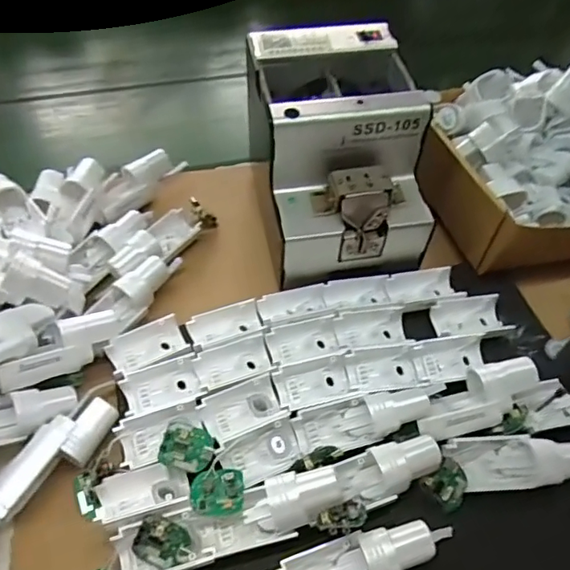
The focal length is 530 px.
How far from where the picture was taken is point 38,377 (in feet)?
1.20

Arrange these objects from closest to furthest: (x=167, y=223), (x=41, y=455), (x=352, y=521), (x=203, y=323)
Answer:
(x=352, y=521) → (x=41, y=455) → (x=203, y=323) → (x=167, y=223)

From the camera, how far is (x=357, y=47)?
44.5cm

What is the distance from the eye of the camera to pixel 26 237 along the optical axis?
406mm

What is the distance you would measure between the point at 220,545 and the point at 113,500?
0.08m

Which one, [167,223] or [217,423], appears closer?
[217,423]

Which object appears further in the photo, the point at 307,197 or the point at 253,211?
the point at 253,211

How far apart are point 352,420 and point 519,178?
0.28m

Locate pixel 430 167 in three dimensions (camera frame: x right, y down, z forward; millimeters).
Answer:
(140, -113, 505)

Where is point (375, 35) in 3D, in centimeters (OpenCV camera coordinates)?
(7.7, -21.3, 45.0)

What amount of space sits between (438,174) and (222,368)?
10.61 inches

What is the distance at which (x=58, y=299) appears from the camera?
395 mm

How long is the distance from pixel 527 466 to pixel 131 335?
29.6cm

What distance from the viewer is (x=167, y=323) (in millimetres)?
422

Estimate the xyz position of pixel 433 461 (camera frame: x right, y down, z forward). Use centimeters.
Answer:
(9.6, 11.4, 34.0)

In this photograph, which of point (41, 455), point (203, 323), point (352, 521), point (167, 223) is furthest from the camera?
point (167, 223)

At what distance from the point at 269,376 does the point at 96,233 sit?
0.20m

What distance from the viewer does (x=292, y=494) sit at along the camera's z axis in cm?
30.9

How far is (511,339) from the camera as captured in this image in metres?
0.43

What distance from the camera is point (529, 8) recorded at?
922 millimetres

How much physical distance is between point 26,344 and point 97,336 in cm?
4.9

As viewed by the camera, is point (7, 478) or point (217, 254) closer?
point (7, 478)

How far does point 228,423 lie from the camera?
15.04 inches
